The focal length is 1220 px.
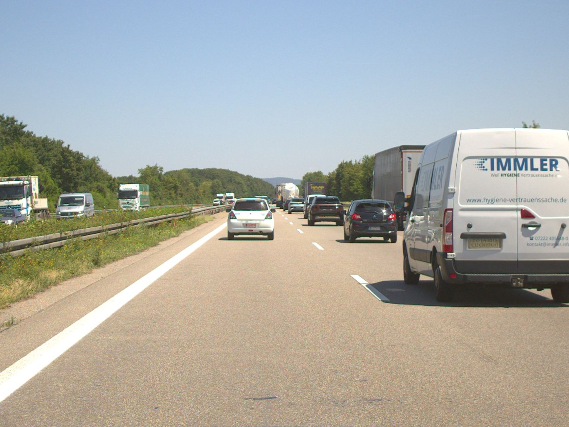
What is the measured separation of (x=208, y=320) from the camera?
14549 mm

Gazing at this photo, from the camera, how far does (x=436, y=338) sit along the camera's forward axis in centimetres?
1293

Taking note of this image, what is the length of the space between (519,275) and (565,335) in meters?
2.41

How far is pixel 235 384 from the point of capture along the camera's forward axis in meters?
9.69

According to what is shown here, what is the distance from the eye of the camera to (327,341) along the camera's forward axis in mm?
12629

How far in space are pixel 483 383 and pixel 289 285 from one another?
10517 millimetres

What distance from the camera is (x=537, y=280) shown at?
15596mm

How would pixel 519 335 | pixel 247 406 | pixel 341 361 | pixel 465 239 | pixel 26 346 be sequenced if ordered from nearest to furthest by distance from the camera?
pixel 247 406 < pixel 341 361 < pixel 26 346 < pixel 519 335 < pixel 465 239

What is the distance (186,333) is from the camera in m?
13.2

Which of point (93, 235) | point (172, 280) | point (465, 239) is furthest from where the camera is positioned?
point (93, 235)

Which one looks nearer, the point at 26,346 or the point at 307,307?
the point at 26,346

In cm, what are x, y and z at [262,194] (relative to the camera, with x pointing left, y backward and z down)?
(76, -4248, -67)

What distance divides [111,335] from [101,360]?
2073 millimetres

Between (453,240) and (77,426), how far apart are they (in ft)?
32.8

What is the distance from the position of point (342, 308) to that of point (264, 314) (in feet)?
4.52

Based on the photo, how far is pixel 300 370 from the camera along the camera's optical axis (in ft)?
34.3

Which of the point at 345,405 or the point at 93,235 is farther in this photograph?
the point at 93,235

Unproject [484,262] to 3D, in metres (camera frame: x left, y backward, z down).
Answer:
(-2.56, -15.66, 0.62)

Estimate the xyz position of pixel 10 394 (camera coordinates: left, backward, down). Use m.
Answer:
(2.13, -9.46, 1.40)

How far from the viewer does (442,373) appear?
10.4 m

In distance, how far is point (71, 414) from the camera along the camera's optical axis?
8372 mm

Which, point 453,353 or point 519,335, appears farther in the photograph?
point 519,335

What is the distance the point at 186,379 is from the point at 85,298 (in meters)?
7.98
